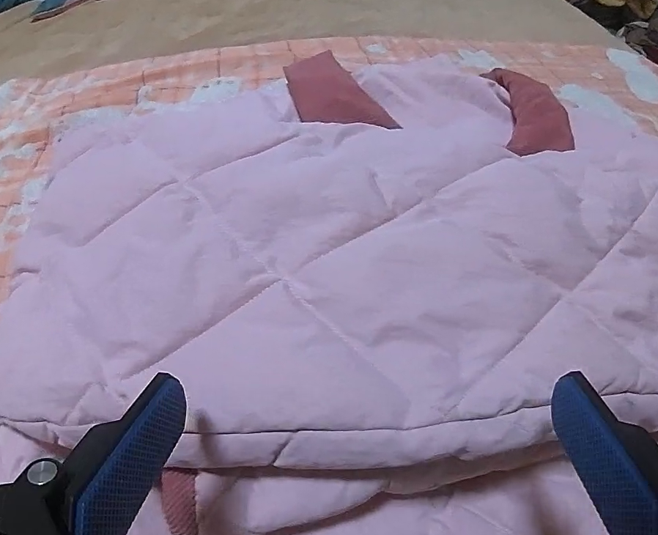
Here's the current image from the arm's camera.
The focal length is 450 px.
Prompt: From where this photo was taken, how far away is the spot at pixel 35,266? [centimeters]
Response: 17cm

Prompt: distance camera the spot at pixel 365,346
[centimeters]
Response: 14cm

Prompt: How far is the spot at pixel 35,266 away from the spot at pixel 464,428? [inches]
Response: 7in

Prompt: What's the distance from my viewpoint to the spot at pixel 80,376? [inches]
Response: 5in

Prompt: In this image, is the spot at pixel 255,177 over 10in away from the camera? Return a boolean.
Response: False

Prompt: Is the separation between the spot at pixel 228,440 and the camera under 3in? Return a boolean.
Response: False

